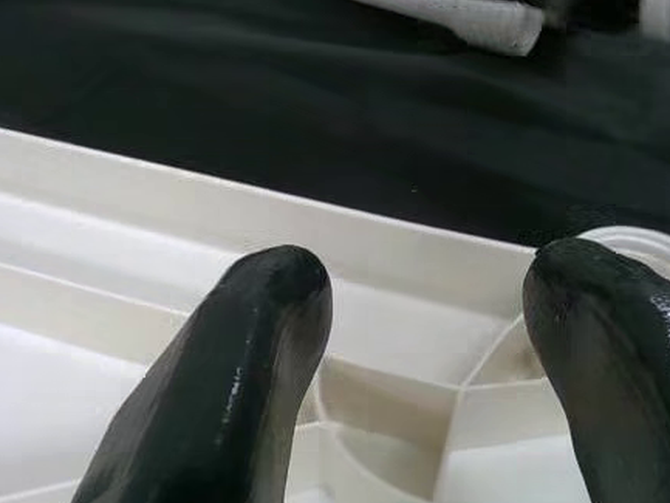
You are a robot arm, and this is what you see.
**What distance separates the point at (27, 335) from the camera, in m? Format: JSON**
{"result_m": 0.231}

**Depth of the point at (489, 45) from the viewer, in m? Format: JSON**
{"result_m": 0.361}

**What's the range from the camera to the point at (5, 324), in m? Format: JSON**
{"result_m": 0.233}

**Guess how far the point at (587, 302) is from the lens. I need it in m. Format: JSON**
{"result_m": 0.078}

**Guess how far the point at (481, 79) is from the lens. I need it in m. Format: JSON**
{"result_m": 0.351}

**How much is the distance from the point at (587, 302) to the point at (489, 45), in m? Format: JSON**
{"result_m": 0.316}

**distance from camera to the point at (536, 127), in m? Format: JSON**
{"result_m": 0.325}

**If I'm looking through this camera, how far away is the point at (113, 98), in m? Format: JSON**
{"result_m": 0.353}

